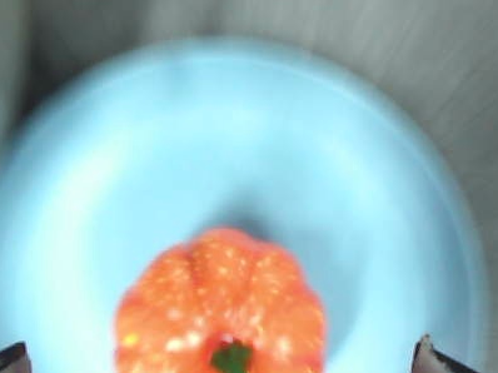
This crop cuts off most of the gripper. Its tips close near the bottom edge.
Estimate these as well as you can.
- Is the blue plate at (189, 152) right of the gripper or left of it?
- From what I can see, left.
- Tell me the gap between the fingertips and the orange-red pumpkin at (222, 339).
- Around 4.8 cm to the orange-red pumpkin at (222, 339).
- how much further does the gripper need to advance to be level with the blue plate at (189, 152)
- 12.2 cm from the fingertips.
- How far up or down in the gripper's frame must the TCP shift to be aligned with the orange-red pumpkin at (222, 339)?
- You'd move 2.0 cm down.
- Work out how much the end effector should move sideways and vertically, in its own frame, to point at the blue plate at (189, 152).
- Shift 1.4 cm left and 2.4 cm up.
